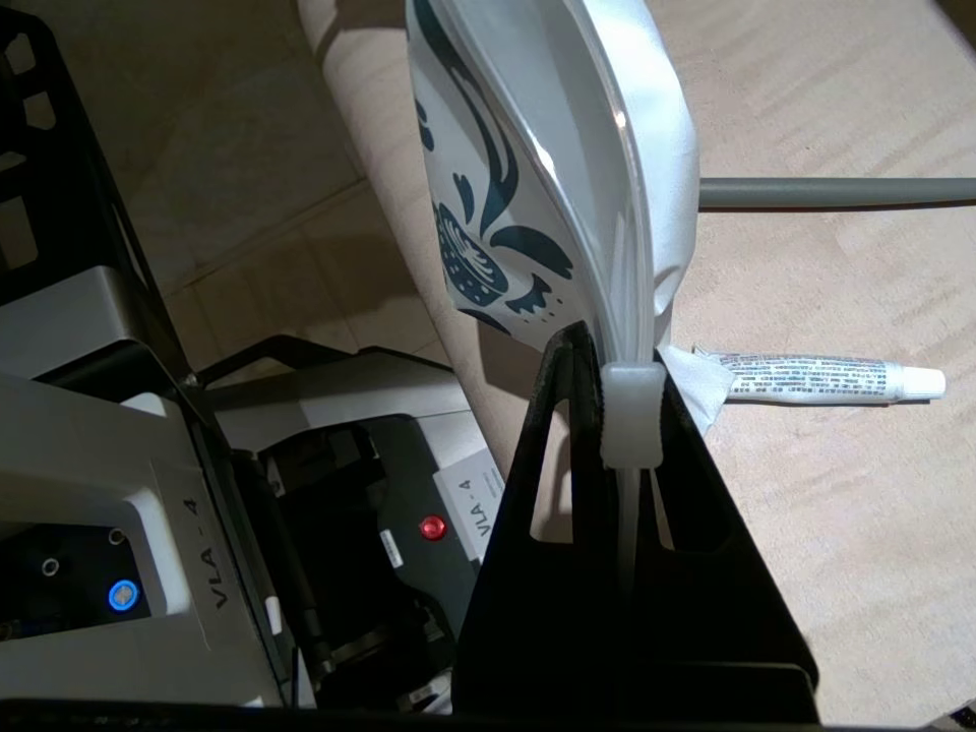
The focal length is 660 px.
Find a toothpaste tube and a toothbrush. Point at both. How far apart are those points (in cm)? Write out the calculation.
Toothpaste tube: at (825, 380), depth ≈ 19.8 cm
Toothbrush: at (907, 192), depth ≈ 21.4 cm
Offset across the image ≈ 7.0 cm
Depth offset = 21.4 - 19.8 = 1.6 cm
Distance = √(offset across the image² + depth offset²) = √(7.0² + 1.6²) = 7.2 cm
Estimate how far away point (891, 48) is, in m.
0.23
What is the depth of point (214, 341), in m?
1.14
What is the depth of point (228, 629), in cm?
33.1
